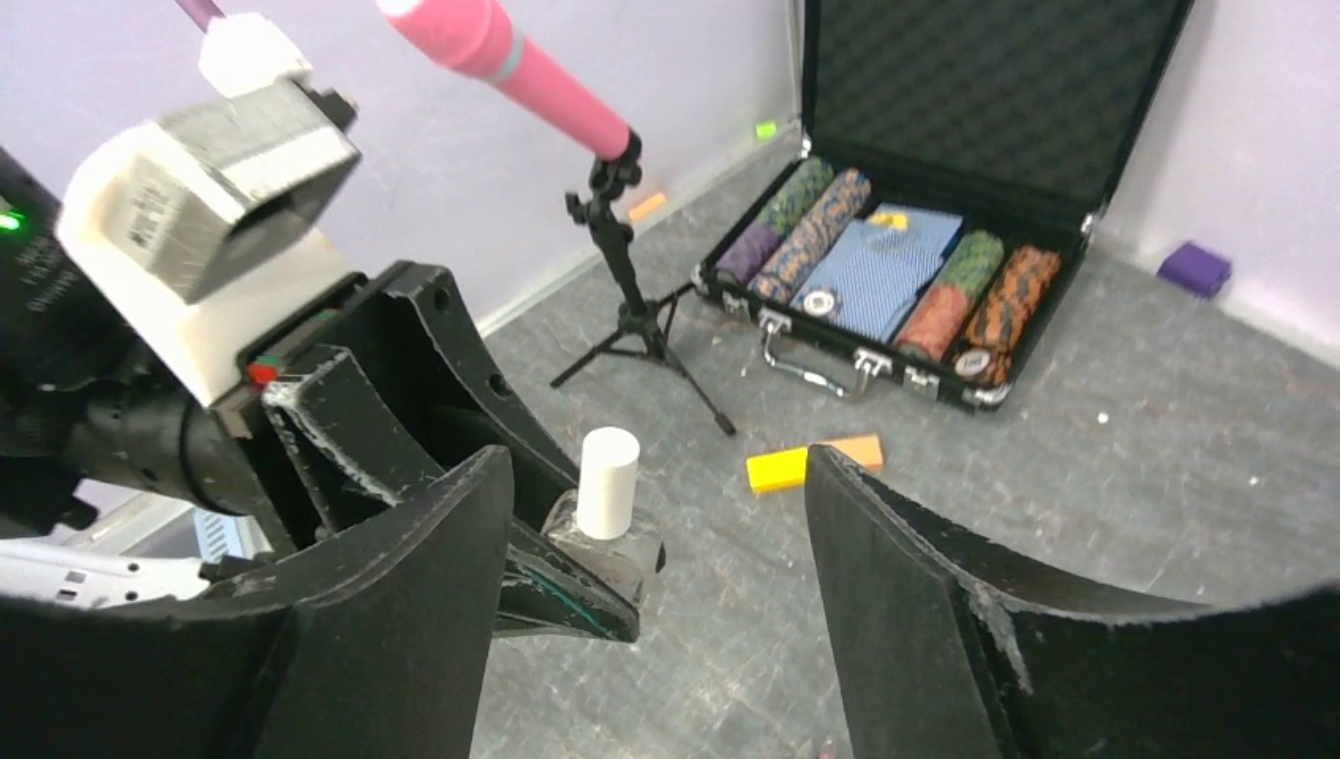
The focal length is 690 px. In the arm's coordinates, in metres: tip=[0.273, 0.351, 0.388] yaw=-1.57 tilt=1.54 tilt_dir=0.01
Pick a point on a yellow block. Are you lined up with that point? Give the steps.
Yellow block: at (775, 470)
Spot straight below the gripper: (788, 749)
Error right in the picture ≈ 0.010 m
Error up in the picture ≈ 0.198 m
Picture right, in the arm's axes = (cos(yaw), sin(yaw)) = (cos(-1.57), sin(-1.57)) = (0.001, -1.000)
Picture up, in the arm's axes = (-sin(yaw), cos(yaw)) = (1.000, 0.001)
Move = error right × picture right + error up × picture up = 0.010 × (0.001, -1.000) + 0.198 × (1.000, 0.001) = (0.198, -0.010) m
New position = tip + move = (0.273, 0.351) + (0.198, -0.010) = (0.471, 0.341) m
Length of the move = √(0.198² + (-0.010)²) = 0.198 m
Lined up (within 0.02 m)? 0.198 ≥ 0.02, so no
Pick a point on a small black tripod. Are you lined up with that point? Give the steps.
Small black tripod: at (617, 174)
Spot straight below the gripper: (788, 749)
Error right in the picture ≈ -0.072 m
Error up in the picture ≈ 0.339 m
Picture right, in the arm's axes = (cos(yaw), sin(yaw)) = (cos(-1.57), sin(-1.57)) = (0.001, -1.000)
Picture up, in the arm's axes = (-sin(yaw), cos(yaw)) = (1.000, 0.001)
Move = error right × picture right + error up × picture up = -0.072 × (0.001, -1.000) + 0.339 × (1.000, 0.001) = (0.339, 0.072) m
New position = tip + move = (0.273, 0.351) + (0.339, 0.072) = (0.612, 0.423) m
Length of the move = √(0.339² + 0.072²) = 0.347 m
Lined up (within 0.02 m)? 0.347 ≥ 0.02, so no
